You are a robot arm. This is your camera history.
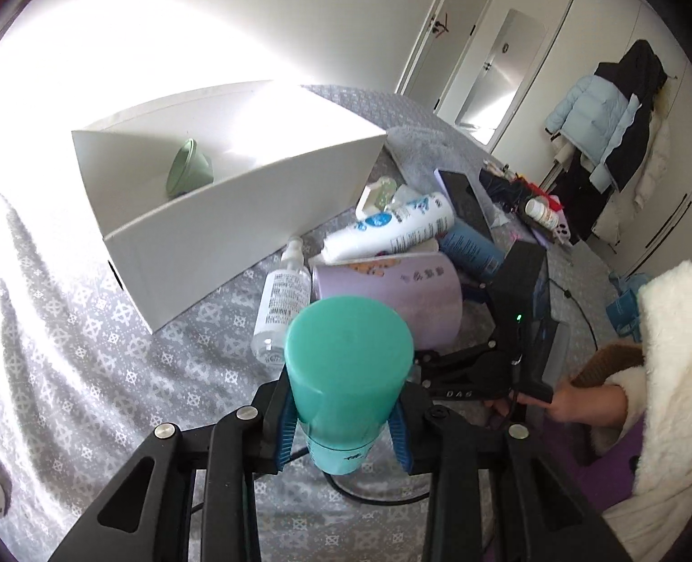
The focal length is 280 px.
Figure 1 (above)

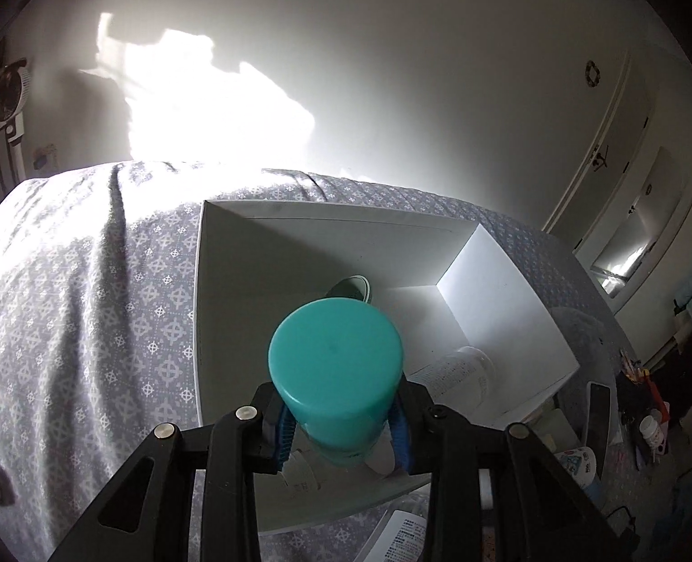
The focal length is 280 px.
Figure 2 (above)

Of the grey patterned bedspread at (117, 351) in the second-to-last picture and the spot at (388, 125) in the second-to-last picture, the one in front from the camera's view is the grey patterned bedspread at (117, 351) in the second-to-last picture.
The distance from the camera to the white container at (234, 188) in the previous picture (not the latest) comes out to 0.184m.
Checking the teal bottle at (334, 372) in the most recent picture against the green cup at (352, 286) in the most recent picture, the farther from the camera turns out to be the green cup.
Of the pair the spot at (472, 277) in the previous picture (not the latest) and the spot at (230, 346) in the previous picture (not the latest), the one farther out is the spot at (472, 277) in the previous picture (not the latest).
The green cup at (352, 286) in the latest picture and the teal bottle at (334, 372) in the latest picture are 0.176m apart.
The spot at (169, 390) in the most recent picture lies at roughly 0.159m from the camera.
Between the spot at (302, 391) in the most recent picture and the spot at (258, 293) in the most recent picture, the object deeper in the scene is the spot at (258, 293) in the most recent picture.
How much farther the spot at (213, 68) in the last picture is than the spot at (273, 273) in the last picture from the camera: 0.358m.
